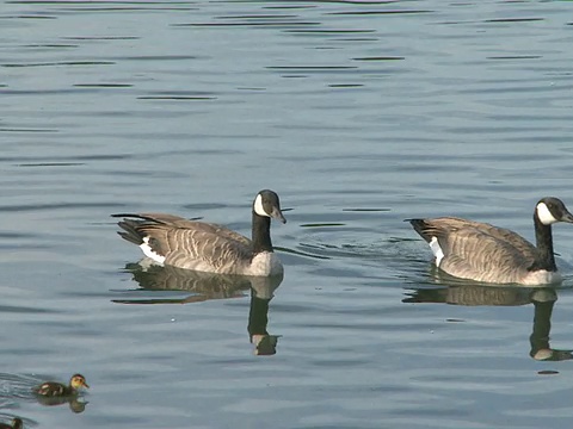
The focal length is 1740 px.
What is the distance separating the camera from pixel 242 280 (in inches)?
779

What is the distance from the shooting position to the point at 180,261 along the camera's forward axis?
20206 mm

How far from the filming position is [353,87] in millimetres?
31579

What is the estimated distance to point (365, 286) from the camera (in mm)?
18933

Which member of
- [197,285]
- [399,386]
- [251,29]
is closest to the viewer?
[399,386]

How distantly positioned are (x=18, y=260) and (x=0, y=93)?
11.7m

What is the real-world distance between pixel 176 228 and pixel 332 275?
200 centimetres

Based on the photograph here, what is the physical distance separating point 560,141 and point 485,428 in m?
13.3

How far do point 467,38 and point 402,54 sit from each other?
262 centimetres

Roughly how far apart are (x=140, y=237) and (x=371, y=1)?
23.4m

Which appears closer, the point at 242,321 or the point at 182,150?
the point at 242,321

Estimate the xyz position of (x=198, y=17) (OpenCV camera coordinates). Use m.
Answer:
(-2.02, -4.54, 40.07)

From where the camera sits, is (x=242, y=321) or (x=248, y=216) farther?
(x=248, y=216)

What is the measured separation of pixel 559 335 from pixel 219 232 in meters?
4.88

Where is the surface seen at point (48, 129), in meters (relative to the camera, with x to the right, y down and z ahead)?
(-3.77, -1.35, 27.58)

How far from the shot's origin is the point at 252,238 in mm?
20184

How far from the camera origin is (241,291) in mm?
19324

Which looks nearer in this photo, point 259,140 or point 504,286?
point 504,286

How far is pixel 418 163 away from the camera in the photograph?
24977 millimetres

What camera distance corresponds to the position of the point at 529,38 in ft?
122

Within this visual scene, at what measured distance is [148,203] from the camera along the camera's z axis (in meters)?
22.5

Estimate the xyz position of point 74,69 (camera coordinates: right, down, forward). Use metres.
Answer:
(-4.07, -2.79, 33.45)

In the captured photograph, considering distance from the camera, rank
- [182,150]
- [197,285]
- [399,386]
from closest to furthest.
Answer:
1. [399,386]
2. [197,285]
3. [182,150]
